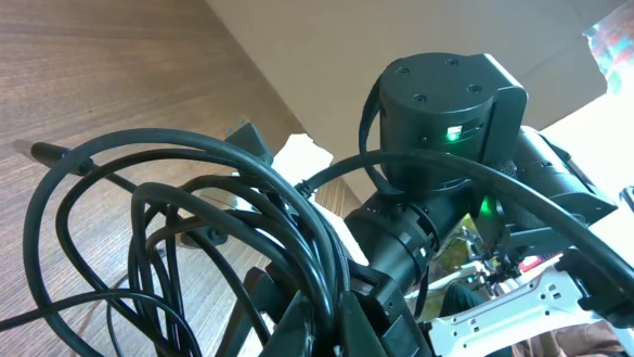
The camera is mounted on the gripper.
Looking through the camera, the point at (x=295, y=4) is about 83 cm away.
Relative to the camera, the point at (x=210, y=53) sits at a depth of 74 cm.
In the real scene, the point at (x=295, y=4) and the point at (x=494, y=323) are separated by 77 cm, point to point.
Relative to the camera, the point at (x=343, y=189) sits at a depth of 94 cm.
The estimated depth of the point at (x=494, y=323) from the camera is 42 cm.
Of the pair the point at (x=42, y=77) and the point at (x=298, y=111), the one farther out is the point at (x=298, y=111).
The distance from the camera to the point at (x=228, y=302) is 44 cm.
